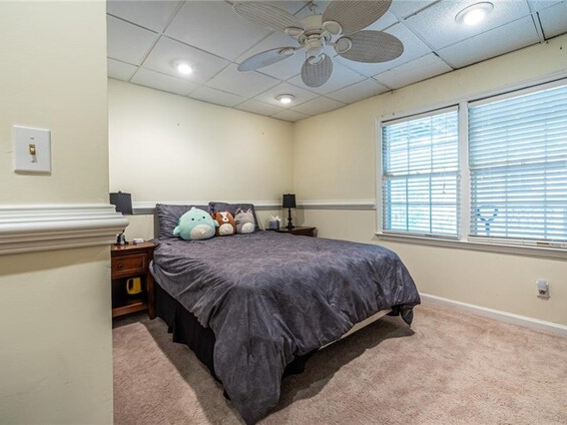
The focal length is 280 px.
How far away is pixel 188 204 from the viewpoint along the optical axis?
3504mm

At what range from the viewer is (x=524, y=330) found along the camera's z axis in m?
2.41

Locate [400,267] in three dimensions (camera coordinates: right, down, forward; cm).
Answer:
(100, 47, 236)

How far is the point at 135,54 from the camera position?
2.49m

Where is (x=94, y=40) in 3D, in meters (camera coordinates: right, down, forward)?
(-0.53, -0.48, 0.76)

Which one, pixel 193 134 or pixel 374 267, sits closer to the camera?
pixel 374 267

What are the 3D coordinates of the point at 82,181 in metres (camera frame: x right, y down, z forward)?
(-0.56, -0.09, 0.76)

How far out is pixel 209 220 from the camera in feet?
10.1

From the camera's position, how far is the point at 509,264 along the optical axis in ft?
8.49

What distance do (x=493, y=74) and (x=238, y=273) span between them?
118 inches

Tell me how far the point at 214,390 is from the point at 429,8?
9.55ft

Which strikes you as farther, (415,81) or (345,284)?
(415,81)

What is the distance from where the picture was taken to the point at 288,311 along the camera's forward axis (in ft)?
5.18

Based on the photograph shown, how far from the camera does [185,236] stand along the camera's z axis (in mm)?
2914

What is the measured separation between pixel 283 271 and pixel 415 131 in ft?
8.31

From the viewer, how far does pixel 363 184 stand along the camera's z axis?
3.68 m

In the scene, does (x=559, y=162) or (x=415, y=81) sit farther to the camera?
(x=415, y=81)

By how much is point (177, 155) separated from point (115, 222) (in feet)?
9.37

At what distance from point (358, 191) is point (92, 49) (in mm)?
3356

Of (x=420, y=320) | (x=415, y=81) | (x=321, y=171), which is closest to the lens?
(x=420, y=320)

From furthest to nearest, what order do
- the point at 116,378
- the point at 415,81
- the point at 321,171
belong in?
the point at 321,171, the point at 415,81, the point at 116,378

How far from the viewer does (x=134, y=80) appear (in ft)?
9.87

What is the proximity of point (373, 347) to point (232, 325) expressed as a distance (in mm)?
1279
